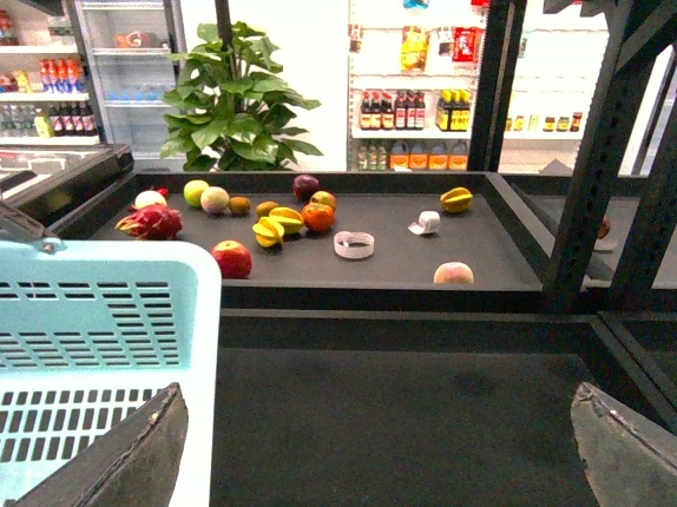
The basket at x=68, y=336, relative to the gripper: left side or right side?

Looks like left.

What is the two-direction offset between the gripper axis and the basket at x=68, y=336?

It's 24.9 centimeters left and 18.3 centimeters down in the gripper's frame.

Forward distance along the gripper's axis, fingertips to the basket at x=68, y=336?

Approximately 27.1 centimeters.

